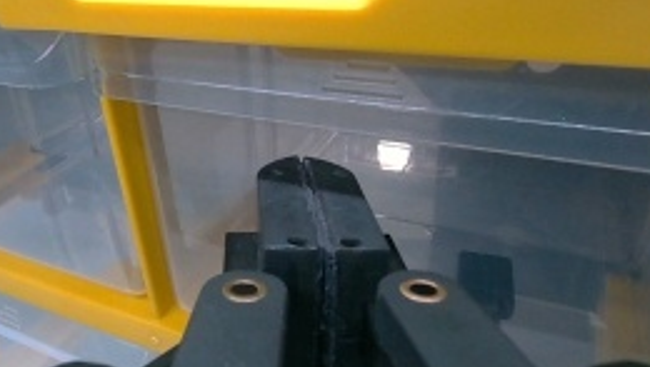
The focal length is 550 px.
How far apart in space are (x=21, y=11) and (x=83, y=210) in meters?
0.062

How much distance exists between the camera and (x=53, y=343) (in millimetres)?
166

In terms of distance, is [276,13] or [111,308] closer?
[276,13]

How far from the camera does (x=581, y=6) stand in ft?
0.217

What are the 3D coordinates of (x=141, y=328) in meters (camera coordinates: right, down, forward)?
(-0.052, 0.041, 0.150)

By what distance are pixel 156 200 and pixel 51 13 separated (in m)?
0.047

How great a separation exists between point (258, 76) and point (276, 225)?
0.025m

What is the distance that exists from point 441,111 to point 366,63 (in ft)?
0.044

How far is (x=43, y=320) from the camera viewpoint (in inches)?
6.56

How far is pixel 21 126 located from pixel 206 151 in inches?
2.70

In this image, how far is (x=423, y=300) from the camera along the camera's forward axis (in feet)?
0.239

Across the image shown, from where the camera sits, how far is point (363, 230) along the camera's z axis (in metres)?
0.087

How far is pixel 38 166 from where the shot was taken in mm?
142

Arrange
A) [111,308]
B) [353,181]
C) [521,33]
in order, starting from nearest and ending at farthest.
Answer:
[521,33] < [353,181] < [111,308]

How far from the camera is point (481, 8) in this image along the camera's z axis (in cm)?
7.0

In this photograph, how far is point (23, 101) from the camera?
0.132 m

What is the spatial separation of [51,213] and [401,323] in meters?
0.122

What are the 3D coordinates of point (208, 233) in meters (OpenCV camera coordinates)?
(-0.026, 0.011, 0.119)

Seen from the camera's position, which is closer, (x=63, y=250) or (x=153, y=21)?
(x=153, y=21)

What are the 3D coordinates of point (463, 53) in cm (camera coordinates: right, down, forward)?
(1.8, -1.7, 7.4)

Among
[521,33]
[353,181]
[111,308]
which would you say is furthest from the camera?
[111,308]

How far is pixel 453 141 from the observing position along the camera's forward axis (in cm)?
7.2
